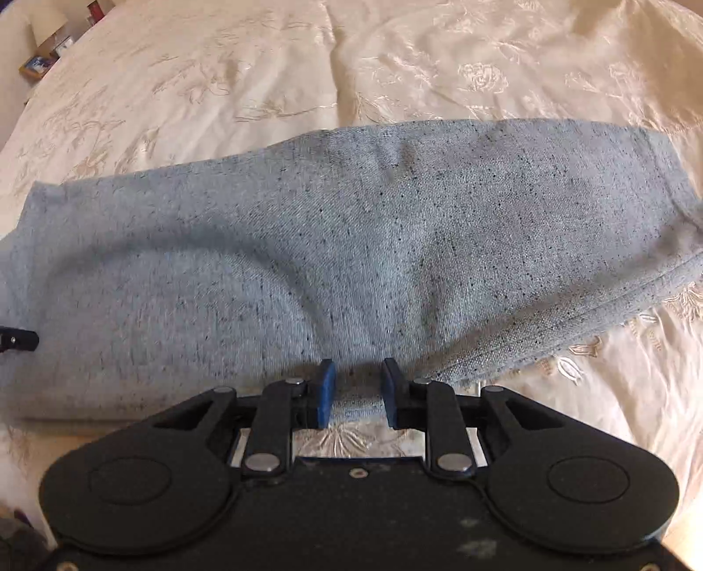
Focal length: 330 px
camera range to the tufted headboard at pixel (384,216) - No tufted headboard visible
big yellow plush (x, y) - No big yellow plush visible
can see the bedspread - Yes
